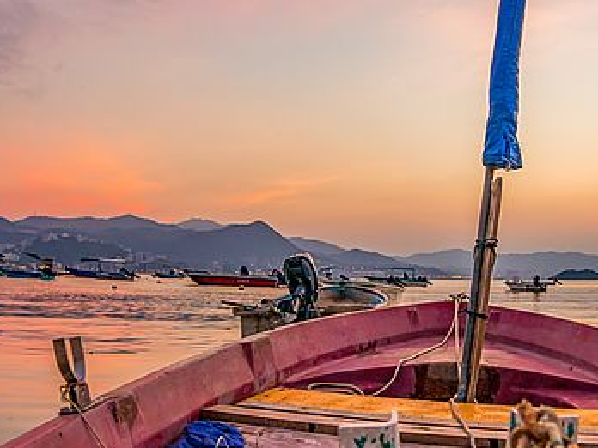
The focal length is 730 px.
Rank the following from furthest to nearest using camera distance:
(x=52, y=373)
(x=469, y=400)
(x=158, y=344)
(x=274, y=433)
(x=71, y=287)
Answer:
(x=71, y=287) → (x=158, y=344) → (x=52, y=373) → (x=469, y=400) → (x=274, y=433)

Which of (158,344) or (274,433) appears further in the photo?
(158,344)

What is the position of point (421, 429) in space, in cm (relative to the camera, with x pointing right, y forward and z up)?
(77, 440, -128)

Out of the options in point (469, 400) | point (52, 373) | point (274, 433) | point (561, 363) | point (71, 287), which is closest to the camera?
point (274, 433)

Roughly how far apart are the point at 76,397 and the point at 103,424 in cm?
21

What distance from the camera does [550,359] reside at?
802cm

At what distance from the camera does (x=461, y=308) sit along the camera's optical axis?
8645 millimetres

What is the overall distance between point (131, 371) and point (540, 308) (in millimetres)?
43169

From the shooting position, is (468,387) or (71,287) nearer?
(468,387)

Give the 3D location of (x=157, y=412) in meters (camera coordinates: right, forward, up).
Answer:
(-0.83, 4.62, -1.17)

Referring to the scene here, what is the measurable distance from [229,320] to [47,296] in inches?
968

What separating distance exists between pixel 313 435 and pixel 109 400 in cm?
120

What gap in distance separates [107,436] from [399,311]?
237 inches

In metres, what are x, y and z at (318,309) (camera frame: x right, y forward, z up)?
(0.52, 16.38, -1.96)

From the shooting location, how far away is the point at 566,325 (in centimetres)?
853

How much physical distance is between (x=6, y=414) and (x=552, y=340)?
7853 mm

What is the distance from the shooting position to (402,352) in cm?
844

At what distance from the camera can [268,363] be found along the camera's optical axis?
21.8 ft

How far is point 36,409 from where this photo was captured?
38.3 feet

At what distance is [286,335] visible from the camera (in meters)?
7.23

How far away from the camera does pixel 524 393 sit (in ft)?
22.1

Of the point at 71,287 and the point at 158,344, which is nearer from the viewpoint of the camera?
the point at 158,344

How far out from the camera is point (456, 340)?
8.61 meters
